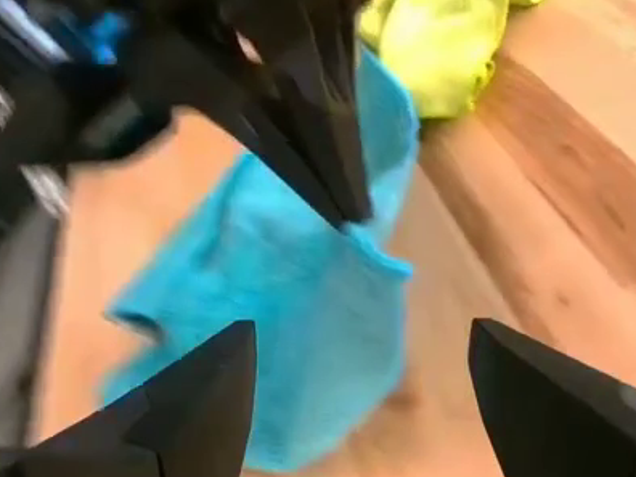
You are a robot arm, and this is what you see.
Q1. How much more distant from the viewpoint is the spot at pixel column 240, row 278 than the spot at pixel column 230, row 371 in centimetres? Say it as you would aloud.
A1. twenty-five centimetres

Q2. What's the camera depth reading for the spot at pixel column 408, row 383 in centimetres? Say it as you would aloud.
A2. twenty-four centimetres

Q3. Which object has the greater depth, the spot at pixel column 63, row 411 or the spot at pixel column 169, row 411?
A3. the spot at pixel column 63, row 411

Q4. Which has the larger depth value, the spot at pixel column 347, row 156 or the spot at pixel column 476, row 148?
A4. the spot at pixel column 476, row 148

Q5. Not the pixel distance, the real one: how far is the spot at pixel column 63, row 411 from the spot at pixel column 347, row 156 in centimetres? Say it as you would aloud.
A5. thirty centimetres

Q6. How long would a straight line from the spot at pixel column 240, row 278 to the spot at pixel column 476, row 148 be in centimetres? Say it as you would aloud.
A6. sixteen centimetres

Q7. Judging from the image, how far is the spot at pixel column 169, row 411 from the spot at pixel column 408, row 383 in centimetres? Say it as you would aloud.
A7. nineteen centimetres

